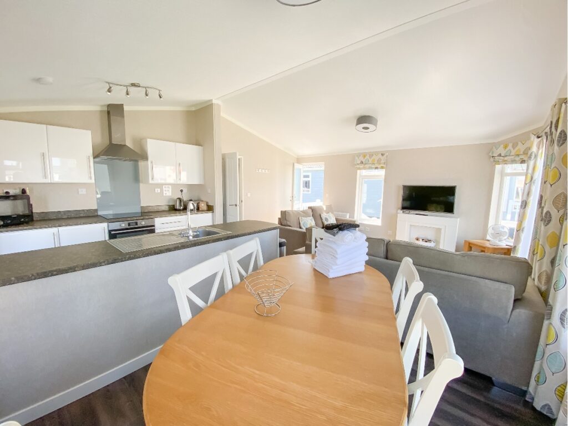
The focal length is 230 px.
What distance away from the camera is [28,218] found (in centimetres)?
254

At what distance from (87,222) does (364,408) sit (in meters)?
3.36

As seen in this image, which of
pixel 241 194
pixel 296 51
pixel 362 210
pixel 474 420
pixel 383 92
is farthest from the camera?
pixel 362 210

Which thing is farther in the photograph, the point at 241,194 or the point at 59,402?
the point at 241,194

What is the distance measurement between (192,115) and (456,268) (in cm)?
436

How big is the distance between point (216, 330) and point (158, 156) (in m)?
3.42

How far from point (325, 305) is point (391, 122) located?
3.95 meters

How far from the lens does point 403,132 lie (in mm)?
4336

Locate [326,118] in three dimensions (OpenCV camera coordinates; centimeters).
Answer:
(77, -169, 412)

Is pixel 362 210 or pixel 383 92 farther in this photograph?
pixel 362 210

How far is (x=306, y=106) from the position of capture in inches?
149

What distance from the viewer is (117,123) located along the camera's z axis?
323 centimetres

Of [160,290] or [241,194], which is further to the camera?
[241,194]

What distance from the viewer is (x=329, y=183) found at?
630cm

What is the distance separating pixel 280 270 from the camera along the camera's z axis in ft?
4.65

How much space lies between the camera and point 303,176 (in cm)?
709

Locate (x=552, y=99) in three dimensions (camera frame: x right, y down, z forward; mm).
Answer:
(3160, -1334, 2707)

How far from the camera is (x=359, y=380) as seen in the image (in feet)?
2.05

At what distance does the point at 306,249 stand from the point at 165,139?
9.67 ft

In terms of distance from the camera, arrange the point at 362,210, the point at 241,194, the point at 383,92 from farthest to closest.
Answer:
1. the point at 362,210
2. the point at 241,194
3. the point at 383,92

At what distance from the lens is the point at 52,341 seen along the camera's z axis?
4.15 feet

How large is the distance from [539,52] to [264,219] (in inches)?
190

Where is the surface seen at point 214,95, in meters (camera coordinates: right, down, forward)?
(-1.05, -1.77, 3.47)
